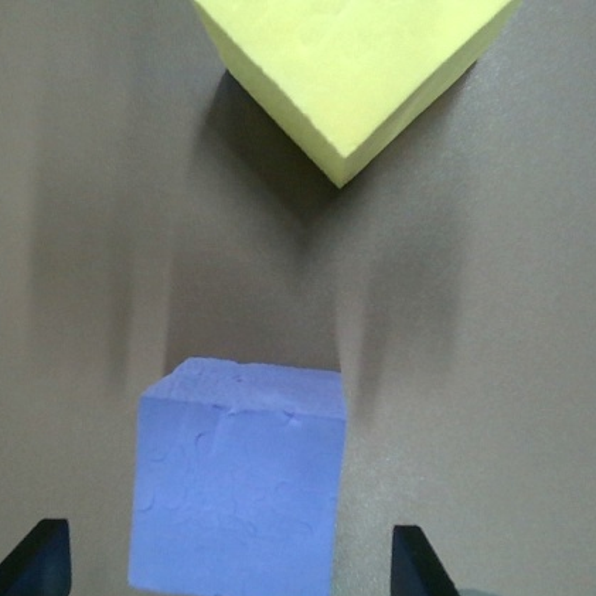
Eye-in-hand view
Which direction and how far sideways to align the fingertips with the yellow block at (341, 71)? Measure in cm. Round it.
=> 3 right
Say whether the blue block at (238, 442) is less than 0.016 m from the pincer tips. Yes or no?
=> No.
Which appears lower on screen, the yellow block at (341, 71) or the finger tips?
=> The finger tips.
